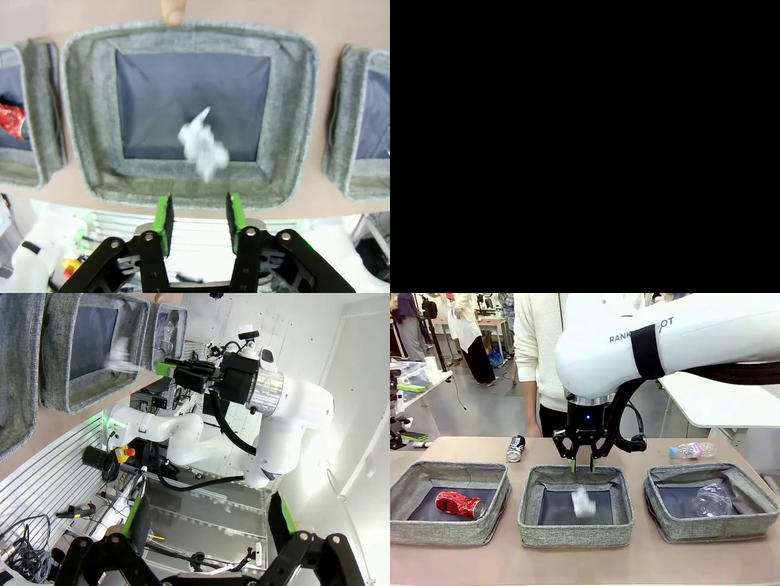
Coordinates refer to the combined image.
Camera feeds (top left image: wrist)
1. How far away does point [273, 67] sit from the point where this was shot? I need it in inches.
10.5in.
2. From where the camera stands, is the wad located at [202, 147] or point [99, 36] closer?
Point [99, 36].
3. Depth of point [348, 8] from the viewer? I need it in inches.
8.8in.
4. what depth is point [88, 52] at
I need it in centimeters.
24.1cm.
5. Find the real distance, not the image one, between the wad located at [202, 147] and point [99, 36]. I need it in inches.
7.8in.
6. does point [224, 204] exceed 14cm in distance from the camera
Yes.
